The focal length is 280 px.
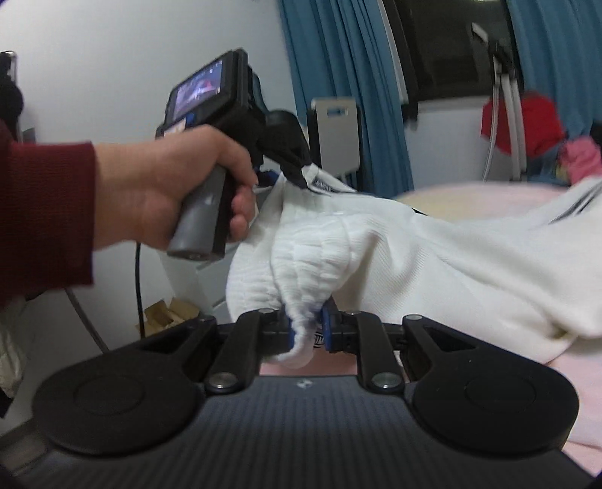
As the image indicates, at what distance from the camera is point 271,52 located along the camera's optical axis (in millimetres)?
1715

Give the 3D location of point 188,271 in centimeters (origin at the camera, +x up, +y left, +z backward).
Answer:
(-15.3, 50.9, -112.0)

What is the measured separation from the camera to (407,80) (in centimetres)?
155.9

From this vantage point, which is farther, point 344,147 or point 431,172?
point 431,172

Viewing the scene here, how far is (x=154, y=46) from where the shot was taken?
111.7cm

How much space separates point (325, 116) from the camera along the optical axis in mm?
1204

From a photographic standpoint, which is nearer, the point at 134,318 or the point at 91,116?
the point at 91,116

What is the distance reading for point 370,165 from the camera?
1.784 metres

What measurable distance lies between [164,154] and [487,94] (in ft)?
5.722

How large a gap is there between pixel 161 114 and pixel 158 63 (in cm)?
31.4

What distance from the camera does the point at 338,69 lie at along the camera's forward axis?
1667 millimetres

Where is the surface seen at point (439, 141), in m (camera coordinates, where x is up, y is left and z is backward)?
(0.584, -0.822, -1.527)

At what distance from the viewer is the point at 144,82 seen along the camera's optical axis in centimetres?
113.7

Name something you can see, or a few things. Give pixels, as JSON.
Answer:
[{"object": "small dark label", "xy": [325, 186]}]

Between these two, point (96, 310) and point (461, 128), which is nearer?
point (96, 310)

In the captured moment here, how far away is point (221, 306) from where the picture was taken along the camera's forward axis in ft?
3.829

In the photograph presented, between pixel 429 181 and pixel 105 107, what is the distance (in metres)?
1.941

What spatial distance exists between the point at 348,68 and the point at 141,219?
6.137 ft
